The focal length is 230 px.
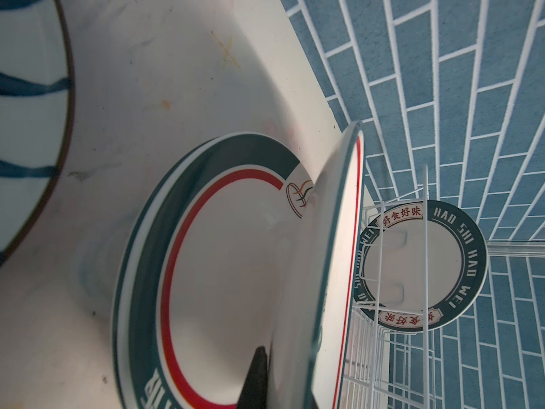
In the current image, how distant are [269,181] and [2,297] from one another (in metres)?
0.146

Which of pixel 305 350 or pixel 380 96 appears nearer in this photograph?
pixel 305 350

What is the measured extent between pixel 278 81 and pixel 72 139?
19.0 cm

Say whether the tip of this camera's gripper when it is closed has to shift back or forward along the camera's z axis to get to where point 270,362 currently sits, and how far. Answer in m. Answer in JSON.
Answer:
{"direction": "back", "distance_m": 0.019}

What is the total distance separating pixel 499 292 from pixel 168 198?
2.983 ft

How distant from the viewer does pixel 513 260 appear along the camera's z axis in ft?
2.128

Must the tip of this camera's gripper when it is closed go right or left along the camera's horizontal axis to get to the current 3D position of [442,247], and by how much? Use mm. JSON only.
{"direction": "right", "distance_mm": 227}

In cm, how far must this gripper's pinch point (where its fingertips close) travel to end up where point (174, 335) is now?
5.6

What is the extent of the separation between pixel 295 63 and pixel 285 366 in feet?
0.936

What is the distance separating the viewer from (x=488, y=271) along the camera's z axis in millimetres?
668

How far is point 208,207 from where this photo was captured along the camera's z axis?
137 millimetres

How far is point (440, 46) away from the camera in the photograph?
0.932 feet

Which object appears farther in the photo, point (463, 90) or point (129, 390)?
point (463, 90)

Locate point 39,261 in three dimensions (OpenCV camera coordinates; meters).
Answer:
(-0.092, 0.021, 0.089)

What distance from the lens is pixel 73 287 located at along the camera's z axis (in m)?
0.096

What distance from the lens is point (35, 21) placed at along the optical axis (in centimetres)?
8.6

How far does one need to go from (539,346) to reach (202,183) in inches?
35.55

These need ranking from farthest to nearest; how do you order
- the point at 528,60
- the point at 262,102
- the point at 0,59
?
the point at 528,60
the point at 262,102
the point at 0,59

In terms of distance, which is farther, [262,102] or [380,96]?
[380,96]

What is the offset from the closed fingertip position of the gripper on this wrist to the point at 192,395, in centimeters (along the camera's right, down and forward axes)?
(-4.3, 3.7, 2.6)

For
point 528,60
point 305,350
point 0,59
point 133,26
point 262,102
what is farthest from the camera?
point 528,60

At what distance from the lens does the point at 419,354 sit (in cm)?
65.1

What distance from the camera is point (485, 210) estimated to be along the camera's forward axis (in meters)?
0.551

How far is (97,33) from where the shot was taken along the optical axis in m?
0.115

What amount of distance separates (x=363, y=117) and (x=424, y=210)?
0.578ft

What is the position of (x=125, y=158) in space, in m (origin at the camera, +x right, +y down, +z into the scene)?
(-0.074, -0.021, 0.118)

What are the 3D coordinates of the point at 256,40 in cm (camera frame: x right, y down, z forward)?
(-1.4, -13.5, 21.6)
